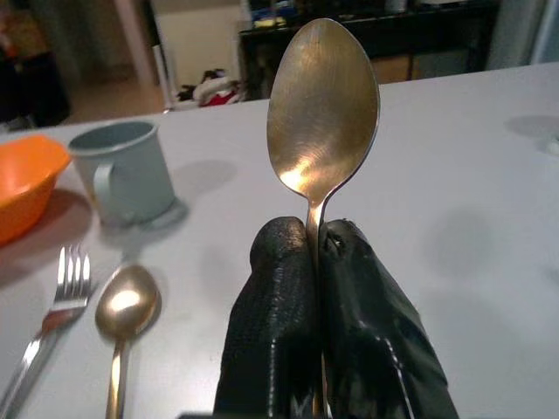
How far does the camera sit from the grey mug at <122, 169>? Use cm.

approximately 30.0 cm

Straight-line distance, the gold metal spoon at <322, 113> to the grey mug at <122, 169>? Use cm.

approximately 23.8 cm

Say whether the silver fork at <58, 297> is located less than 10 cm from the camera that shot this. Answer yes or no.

no

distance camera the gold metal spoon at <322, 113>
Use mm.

approximately 114 mm

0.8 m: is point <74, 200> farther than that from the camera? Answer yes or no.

no

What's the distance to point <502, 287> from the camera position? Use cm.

approximately 22.8 cm

